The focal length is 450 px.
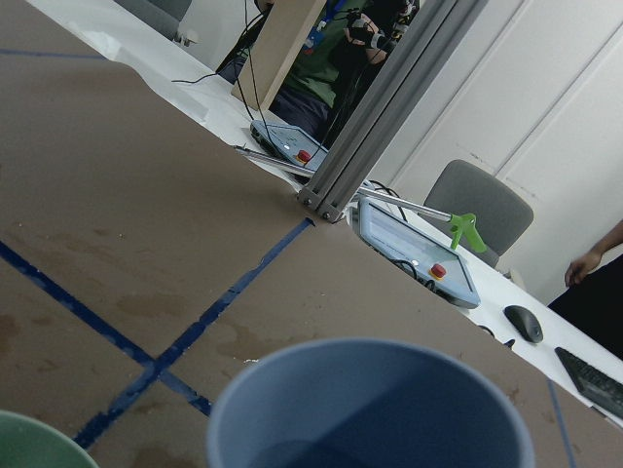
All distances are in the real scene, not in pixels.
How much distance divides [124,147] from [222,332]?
10.18 inches

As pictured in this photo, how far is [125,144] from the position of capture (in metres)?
0.497

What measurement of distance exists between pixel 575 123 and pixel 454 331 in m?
2.091

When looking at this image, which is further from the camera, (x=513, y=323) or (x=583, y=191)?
(x=583, y=191)

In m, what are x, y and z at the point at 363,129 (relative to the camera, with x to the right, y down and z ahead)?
(0.065, -0.131, 0.573)

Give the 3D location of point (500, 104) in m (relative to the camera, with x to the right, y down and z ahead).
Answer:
(0.953, -0.646, 2.279)

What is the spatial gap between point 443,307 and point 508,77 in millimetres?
1998

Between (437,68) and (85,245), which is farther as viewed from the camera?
(437,68)

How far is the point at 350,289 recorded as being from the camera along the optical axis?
1.709 ft

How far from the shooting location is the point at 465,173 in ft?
6.870

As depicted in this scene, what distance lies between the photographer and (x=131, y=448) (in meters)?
0.242

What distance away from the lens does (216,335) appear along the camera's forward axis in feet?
1.126

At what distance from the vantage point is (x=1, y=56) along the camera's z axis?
501 mm

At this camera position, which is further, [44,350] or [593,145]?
[593,145]

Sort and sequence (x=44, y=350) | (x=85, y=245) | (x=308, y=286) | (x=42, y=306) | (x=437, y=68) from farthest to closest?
(x=437, y=68) > (x=308, y=286) > (x=85, y=245) > (x=42, y=306) > (x=44, y=350)

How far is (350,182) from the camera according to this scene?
1.971 feet

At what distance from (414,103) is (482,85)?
6.444ft

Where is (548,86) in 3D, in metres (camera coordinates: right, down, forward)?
(1.157, -0.716, 2.204)

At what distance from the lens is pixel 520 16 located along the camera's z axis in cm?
214.5

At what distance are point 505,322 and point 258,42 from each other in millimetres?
935

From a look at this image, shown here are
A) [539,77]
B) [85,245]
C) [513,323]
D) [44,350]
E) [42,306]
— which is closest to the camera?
[44,350]

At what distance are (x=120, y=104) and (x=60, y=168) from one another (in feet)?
0.656

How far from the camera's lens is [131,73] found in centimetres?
67.3
